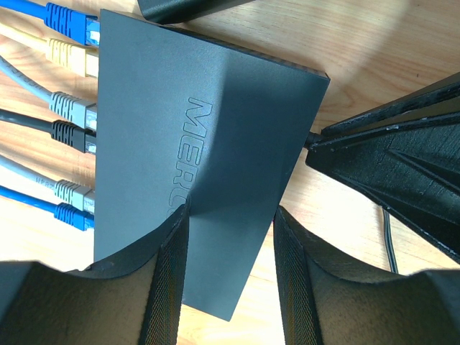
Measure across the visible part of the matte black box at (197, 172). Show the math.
Physical span ≈ 9.6 cm
Opposite edges: (97, 141), (280, 198)
Span in pixels = √((280 - 97)² + (198 - 141)²) = 192 px
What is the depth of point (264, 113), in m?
0.12
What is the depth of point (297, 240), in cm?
9.7
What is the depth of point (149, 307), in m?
0.07
